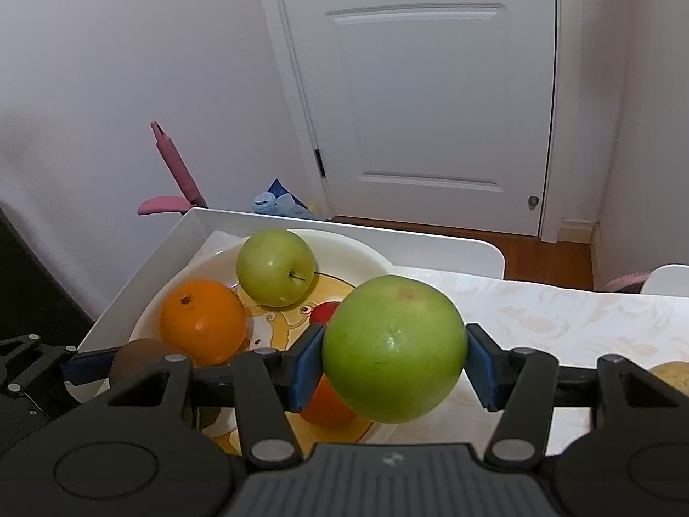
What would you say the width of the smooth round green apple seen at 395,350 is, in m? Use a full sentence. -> To grasp the smooth round green apple seen at 395,350, the gripper must open about 0.044 m.
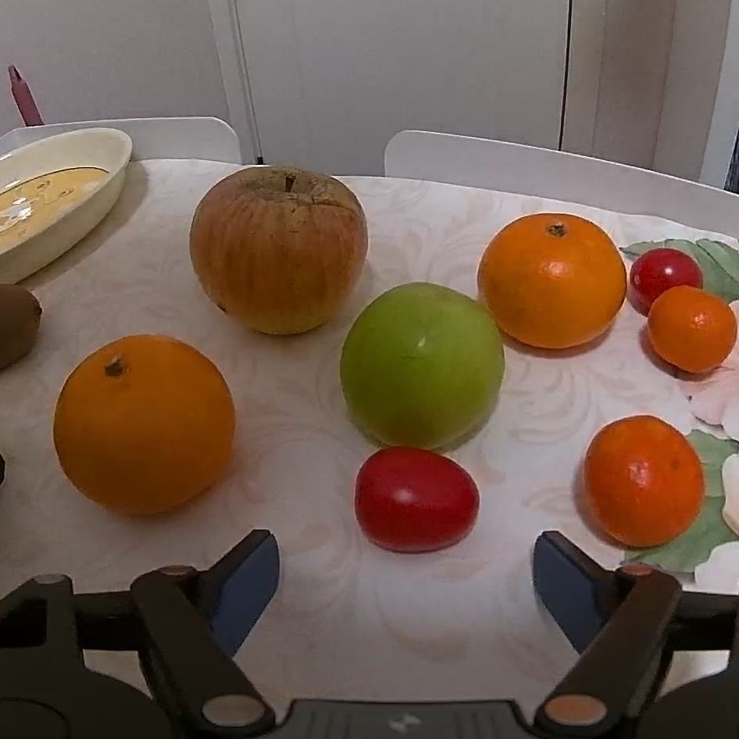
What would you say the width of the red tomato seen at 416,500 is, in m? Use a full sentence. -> To grasp the red tomato seen at 416,500, the gripper must open about 0.036 m.
